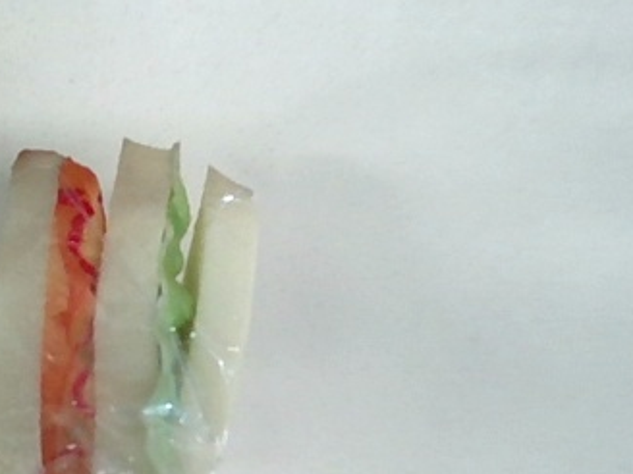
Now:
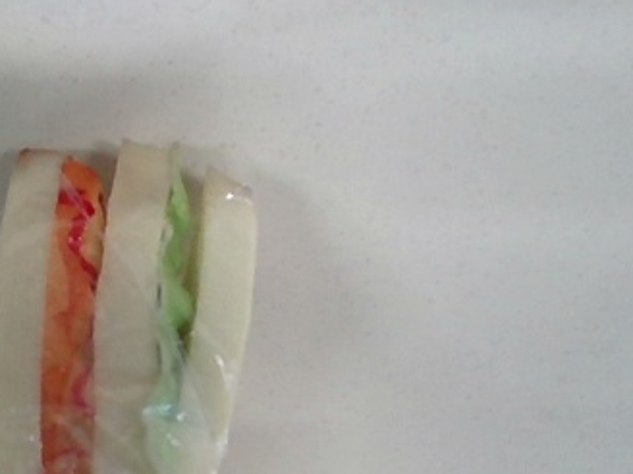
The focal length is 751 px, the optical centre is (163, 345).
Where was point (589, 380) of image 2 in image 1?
[500, 341]
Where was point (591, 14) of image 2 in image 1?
[470, 64]
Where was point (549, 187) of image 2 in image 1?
[452, 191]
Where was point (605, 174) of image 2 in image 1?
[493, 180]
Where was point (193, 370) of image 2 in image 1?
moved
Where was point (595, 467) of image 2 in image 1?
[513, 412]
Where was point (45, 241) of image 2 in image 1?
moved
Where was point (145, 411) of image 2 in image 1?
moved
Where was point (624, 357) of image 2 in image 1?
[525, 321]
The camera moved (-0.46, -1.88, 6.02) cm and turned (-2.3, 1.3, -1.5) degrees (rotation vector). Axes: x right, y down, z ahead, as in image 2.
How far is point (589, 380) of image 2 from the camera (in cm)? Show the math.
Same point in image 1: (500, 341)
Lens distortion: small
With the camera's turn undone = (500, 341) rotated by (2.3, -1.3, 1.5) degrees = (480, 320)
Shift in x = 480 − 589 = -109 px
Pixels from centre = 480 − 163 = 317 px
Depth = (focal length × move right − pixels from centre × move ahead) ÷ shift = (751 × (-0.46) − 317 × 6.02) ÷ (-109) = (-345.46 − 1908.34) ÷ (-109) = -2253.8 ÷ (-109) = 20.7 cm
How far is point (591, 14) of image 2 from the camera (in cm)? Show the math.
Same point in image 1: (470, 64)
Lens distortion: small
With the camera's turn undone = (470, 64) rotated by (2.3, -1.3, 1.5) degrees = (463, 40)
Shift in x = 463 − 591 = -128 px
Pixels from centre = 463 − 163 = 300 px
Depth = (focal length × move right − pixels from centre × move ahead) ÷ shift = (751 × (-0.46) − 300 × 6.02) ÷ (-128) = (-345.46 − 1806) ÷ (-128) = -2151.46 ÷ (-128) = 16.8 cm
